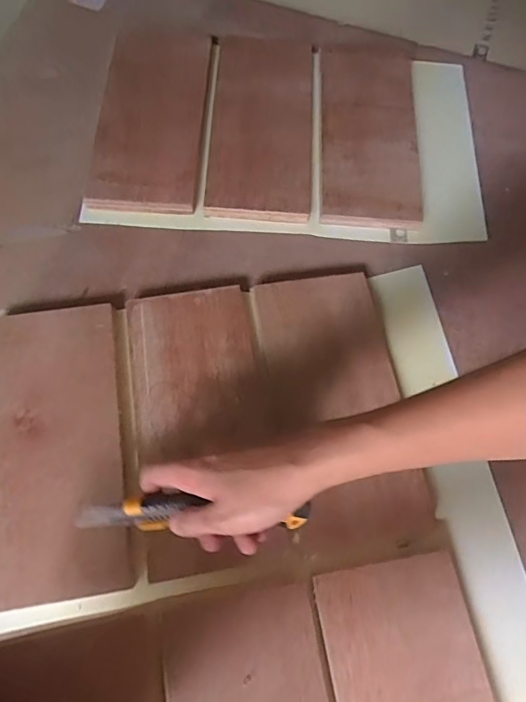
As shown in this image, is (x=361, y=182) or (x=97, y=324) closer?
(x=97, y=324)

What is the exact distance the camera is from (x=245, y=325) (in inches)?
18.99

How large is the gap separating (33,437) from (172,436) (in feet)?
0.41

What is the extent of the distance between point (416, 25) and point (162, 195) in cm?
55.7

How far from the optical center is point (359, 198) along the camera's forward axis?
54.9cm

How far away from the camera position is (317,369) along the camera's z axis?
0.47 metres

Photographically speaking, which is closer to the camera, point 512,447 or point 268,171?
point 512,447

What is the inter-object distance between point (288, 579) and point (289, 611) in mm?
26

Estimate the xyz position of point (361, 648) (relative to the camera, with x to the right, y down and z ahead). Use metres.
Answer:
(0.077, 0.233, 0.380)

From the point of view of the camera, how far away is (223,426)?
1.444ft

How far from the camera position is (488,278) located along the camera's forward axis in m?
0.55

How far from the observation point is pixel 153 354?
0.47 meters

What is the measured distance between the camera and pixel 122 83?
0.58m

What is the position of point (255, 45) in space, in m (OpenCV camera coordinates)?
(-0.010, -0.398, 0.635)

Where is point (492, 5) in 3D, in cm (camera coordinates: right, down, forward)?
(31.3, -47.1, 66.4)

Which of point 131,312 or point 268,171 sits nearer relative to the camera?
point 131,312

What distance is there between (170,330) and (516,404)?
0.32 metres

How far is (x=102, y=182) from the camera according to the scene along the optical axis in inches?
21.19

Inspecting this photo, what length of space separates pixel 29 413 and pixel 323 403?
26.8 cm

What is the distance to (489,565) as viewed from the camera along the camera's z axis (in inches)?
16.99

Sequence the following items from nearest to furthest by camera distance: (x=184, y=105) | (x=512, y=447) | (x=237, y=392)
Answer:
(x=512, y=447) → (x=237, y=392) → (x=184, y=105)

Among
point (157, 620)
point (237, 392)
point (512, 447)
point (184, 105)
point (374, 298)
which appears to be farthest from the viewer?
point (184, 105)

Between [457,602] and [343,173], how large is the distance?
1.466 feet
